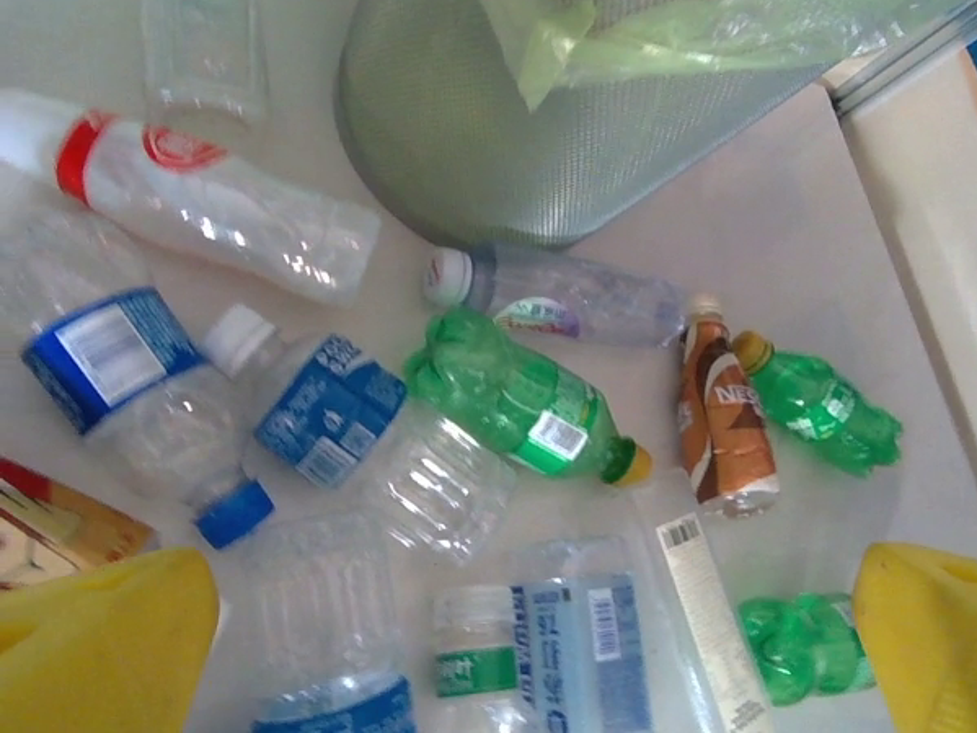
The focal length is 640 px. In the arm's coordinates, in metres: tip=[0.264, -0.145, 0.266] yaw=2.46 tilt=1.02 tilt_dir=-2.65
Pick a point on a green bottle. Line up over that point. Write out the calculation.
Green bottle: at (522, 399)
Spot straight below the gripper: (265, 626)
Error right in the picture ≈ 0.112 m
Error up in the picture ≈ 0.113 m
Picture right, in the arm's axes = (cos(yaw), sin(yaw)) = (cos(2.46), sin(2.46)) = (-0.777, 0.630)
Picture up, in the arm's axes = (-sin(yaw), cos(yaw)) = (-0.630, -0.777)
Move = error right · picture right + error up · picture up = 0.112 · (-0.777, 0.630) + 0.113 · (-0.630, -0.777) = (-0.158, -0.017) m
Goal = tip + move = (0.264, -0.145) + (-0.158, -0.017) = (0.106, -0.162) m
Length of the move = √((-0.158)² + (-0.017)²) = 0.159 m
Lined up before moving (within 0.02 m)? 0.159 ≥ 0.02, so no
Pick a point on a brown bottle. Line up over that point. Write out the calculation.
Brown bottle: at (723, 423)
Spot straight below the gripper: (265, 626)
Error right in the picture ≈ 0.267 m
Error up in the picture ≈ 0.125 m
Picture right, in the arm's axes = (cos(yaw), sin(yaw)) = (cos(2.46), sin(2.46)) = (-0.777, 0.630)
Picture up, in the arm's axes = (-sin(yaw), cos(yaw)) = (-0.630, -0.777)
Move = error right · picture right + error up · picture up = 0.267 · (-0.777, 0.630) + 0.125 · (-0.630, -0.777) = (-0.286, 0.071) m
Goal = tip + move = (0.264, -0.145) + (-0.286, 0.071) = (-0.022, -0.074) m
Length of the move = √((-0.286)² + 0.071²) = 0.295 m
Lined up before moving (within 0.02 m)? 0.295 ≥ 0.02, so no
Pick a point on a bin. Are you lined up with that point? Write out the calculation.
Bin: at (620, 113)
Spot straight below the gripper: (265, 626)
Error right in the picture ≈ 0.098 m
Error up in the picture ≈ 0.211 m
Picture right, in the arm's axes = (cos(yaw), sin(yaw)) = (cos(2.46), sin(2.46)) = (-0.777, 0.630)
Picture up, in the arm's axes = (-sin(yaw), cos(yaw)) = (-0.630, -0.777)
Move = error right · picture right + error up · picture up = 0.098 · (-0.777, 0.630) + 0.211 · (-0.630, -0.777) = (-0.209, -0.102) m
Goal = tip + move = (0.264, -0.145) + (-0.209, -0.102) = (0.055, -0.247) m
Length of the move = √((-0.209)² + (-0.102)²) = 0.233 m
Lined up (within 0.02 m)? 0.233 ≥ 0.02, so no
